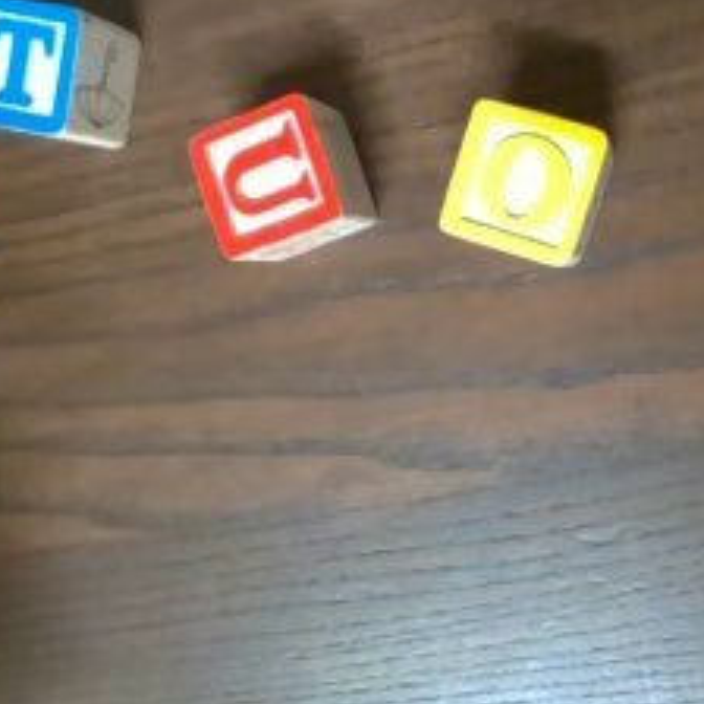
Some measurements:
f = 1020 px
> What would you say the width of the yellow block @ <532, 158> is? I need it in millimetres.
30 mm
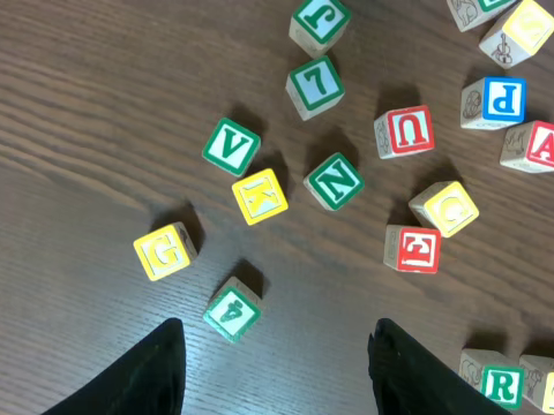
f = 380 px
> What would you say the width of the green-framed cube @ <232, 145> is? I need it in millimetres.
32 mm
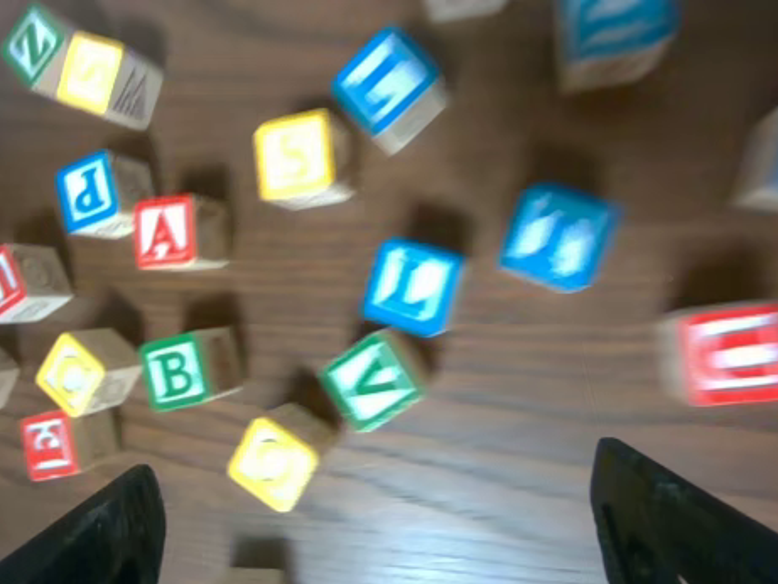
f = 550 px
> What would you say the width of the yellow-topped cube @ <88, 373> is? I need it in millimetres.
42 mm
